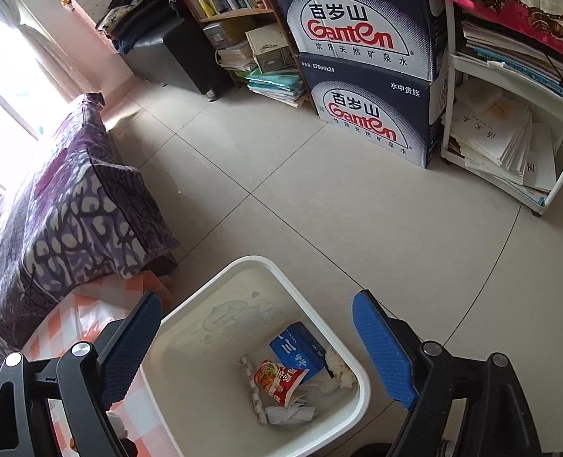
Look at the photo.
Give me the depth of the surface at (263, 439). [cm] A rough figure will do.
Looks like 34 cm.

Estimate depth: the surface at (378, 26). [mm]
I'd estimate 361 mm.

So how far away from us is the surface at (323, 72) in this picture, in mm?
569 mm.

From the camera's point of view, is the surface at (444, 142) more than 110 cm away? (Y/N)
N

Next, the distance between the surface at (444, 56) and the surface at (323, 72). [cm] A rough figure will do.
About 30 cm.

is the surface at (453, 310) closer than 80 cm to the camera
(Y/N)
Y

